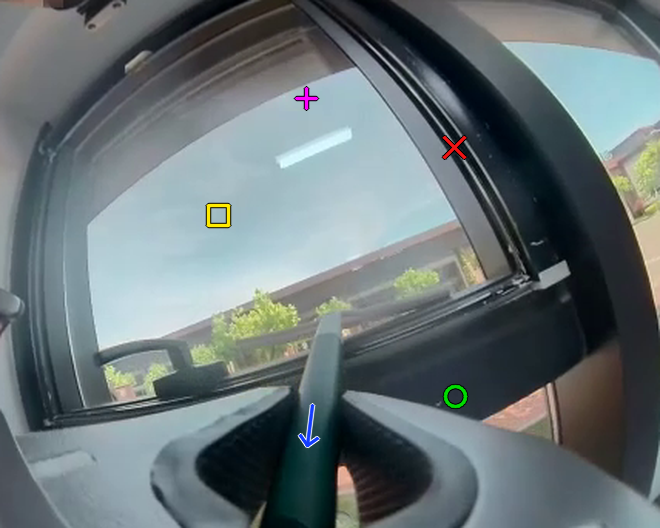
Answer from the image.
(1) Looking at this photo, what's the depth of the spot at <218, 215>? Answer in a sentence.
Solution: Along the camera's viewing axis, the spot at <218, 215> is 18.9 inches out.
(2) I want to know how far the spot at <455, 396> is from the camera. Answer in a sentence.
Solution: The spot at <455, 396> lies at roughly 6.0 inches from the camera.
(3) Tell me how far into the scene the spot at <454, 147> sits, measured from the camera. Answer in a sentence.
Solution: Along the camera's viewing axis, the spot at <454, 147> is 8.6 inches out.
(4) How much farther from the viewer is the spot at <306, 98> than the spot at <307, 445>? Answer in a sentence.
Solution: Compared with the spot at <307, 445>, the spot at <306, 98> is farther from the lens by 16.0 inches.
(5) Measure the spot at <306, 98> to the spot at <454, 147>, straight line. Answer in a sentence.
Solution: The actual distance between the spot at <306, 98> and the spot at <454, 147> is close to 16.4 inches.
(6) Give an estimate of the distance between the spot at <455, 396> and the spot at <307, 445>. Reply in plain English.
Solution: Straight-line distance, the spot at <455, 396> to the spot at <307, 445>: 5.1 inches.
